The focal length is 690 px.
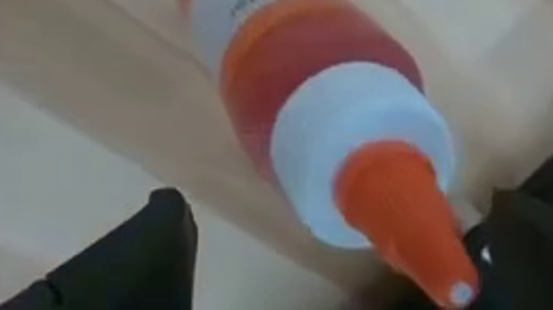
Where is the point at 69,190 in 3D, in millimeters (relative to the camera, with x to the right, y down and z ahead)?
(-61, 10, 205)

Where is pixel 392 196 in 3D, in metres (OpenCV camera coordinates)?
(0.016, 0.006, 0.096)

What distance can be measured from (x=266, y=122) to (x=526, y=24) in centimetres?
13.6

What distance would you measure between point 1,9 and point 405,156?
118 millimetres

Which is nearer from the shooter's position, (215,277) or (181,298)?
(181,298)

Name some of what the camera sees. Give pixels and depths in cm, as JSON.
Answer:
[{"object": "orange bottle", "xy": [320, 105], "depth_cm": 10.7}]

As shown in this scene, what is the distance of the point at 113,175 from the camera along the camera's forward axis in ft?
0.677

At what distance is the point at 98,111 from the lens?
0.194m

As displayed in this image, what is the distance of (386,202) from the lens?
0.316 ft

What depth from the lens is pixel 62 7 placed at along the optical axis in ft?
0.575

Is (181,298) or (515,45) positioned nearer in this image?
(181,298)

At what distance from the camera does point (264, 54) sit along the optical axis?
0.119 metres

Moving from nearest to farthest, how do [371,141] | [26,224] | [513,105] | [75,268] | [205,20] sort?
[75,268]
[371,141]
[205,20]
[26,224]
[513,105]

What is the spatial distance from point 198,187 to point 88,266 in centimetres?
13.8

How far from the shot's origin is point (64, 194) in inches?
8.09

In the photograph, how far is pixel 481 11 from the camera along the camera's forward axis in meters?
0.210

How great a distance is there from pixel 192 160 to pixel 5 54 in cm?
6.3

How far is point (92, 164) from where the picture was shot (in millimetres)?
202
